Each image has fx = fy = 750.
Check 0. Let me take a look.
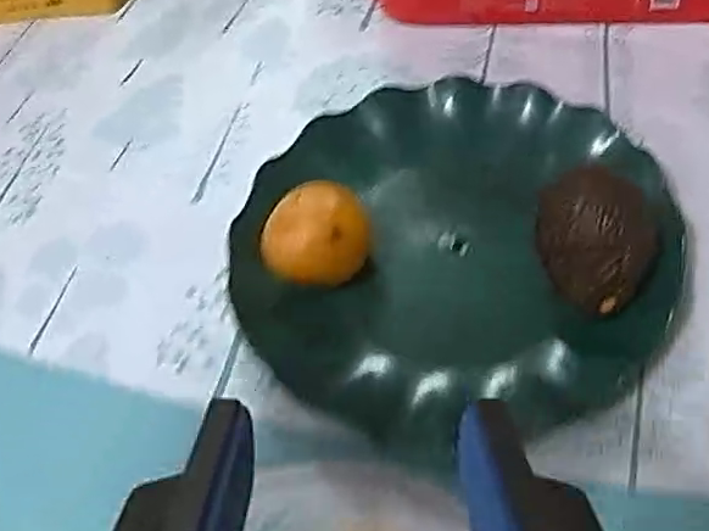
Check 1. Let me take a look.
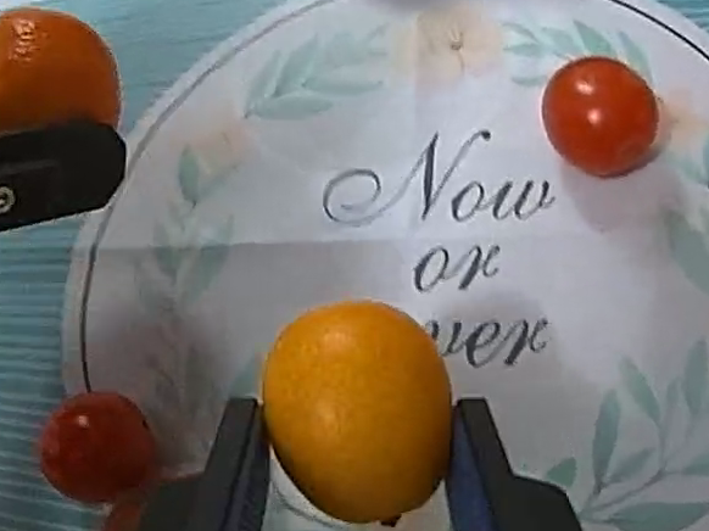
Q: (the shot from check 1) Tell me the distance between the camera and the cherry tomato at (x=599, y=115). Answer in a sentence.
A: The distance from the camera to the cherry tomato at (x=599, y=115) is 165 mm.
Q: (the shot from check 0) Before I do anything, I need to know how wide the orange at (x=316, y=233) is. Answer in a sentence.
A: The breadth of the orange at (x=316, y=233) is about 55 mm.
